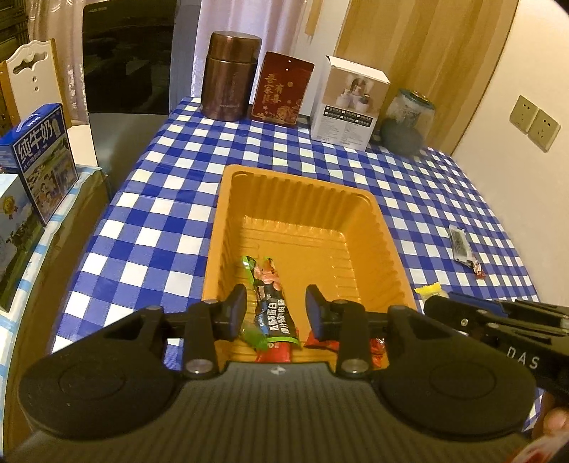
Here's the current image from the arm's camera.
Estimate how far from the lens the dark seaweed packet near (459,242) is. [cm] The depth is 40.8 centimetres.
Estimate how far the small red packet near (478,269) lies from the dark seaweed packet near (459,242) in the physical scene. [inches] Estimated: 2.6 inches.
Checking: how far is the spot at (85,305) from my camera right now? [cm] 22.1 centimetres.
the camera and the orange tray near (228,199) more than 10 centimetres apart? yes
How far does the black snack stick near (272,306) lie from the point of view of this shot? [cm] Close to 25.2 centimetres.
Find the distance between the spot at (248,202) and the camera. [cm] About 35.2 centimetres.
